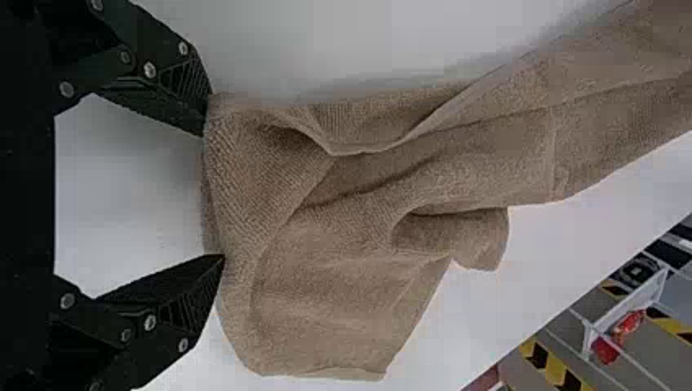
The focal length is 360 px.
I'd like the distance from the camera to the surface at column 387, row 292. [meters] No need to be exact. 0.29 meters.
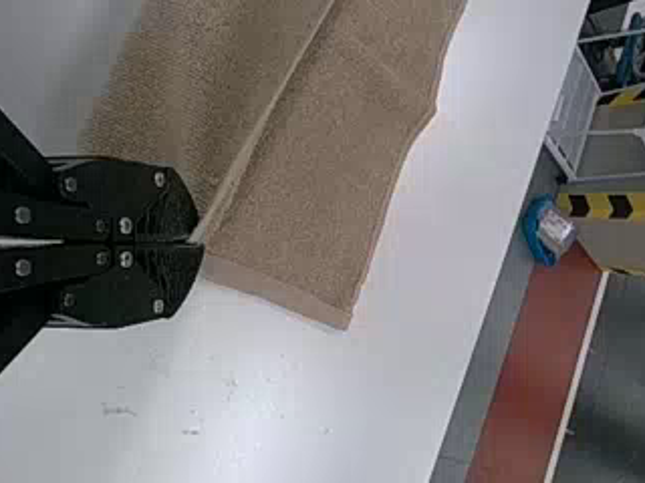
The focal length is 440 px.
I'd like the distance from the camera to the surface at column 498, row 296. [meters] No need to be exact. 1.98 meters.
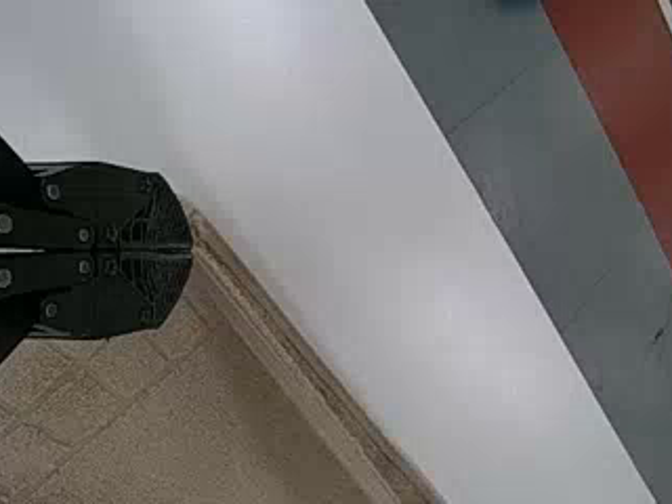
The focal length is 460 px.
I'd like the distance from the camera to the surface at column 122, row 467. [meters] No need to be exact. 0.23 meters.
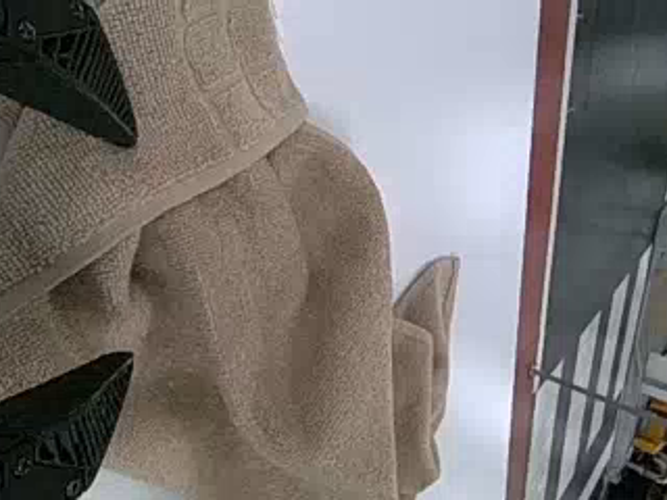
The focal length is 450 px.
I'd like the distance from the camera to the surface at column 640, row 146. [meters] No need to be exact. 4.29 meters.
